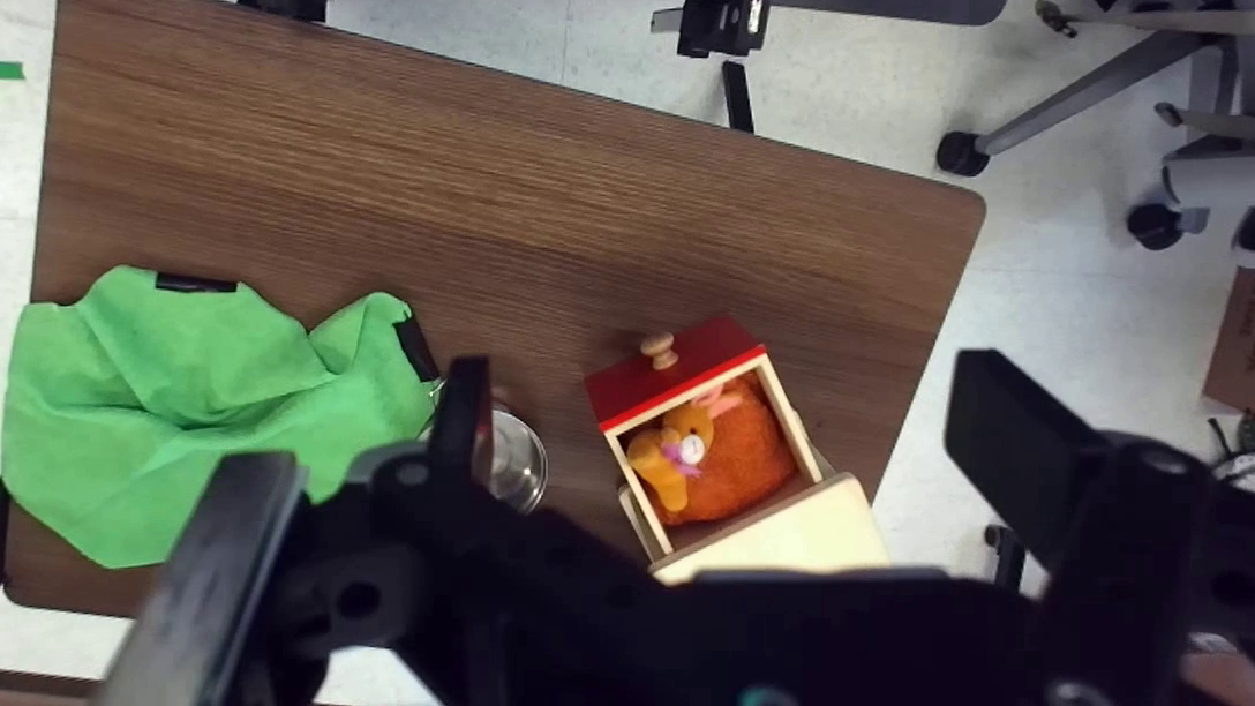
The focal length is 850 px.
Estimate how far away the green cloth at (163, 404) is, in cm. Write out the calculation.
Actual span ≈ 29.5 cm
Endpoints: (2, 466), (410, 311)
Span in pixels = √((410 − 2)² + (466 − 311)²) = 436 px
Depth = focal length × actual span / span in pixels = 850 × 29.5 / 436 = 57.5 cm
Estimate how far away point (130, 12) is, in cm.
51.1
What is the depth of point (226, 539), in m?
0.098
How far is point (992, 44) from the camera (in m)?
1.232
